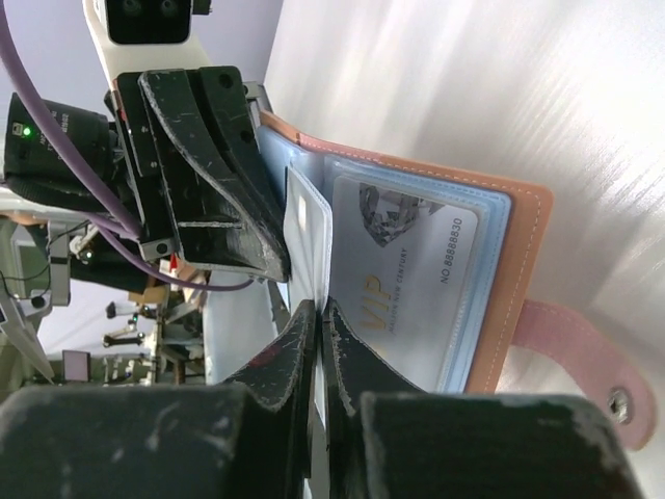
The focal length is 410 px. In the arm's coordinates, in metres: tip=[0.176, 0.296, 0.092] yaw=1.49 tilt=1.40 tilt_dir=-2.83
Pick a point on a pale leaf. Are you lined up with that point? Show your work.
Pale leaf: pixel (310, 234)
Spot straight below the gripper: (373, 311)
Gap right in the image ≈ 0.011 m (measured parallel to the ground, though from here the point appears left of the landing spot)
Gap up in the image ≈ 0.023 m
Image right, in the arm's axes = (cos(yaw), sin(yaw)) = (cos(1.49), sin(1.49)) = (0.081, 0.997)
Image up, in the arm's axes = (-sin(yaw), cos(yaw)) = (-0.997, 0.081)
Move = gap right × image right + gap up × image up = 0.011 × (0.081, 0.997) + 0.023 × (-0.997, 0.081) = (-0.022, 0.013) m
Target = tip + move = (0.176, 0.296) + (-0.022, 0.013) = (0.154, 0.309) m
Length of the move = √((-0.022)² + 0.013²) = 0.026 m
Lined up (within 0.02 m)? 0.026 ≥ 0.02, so no
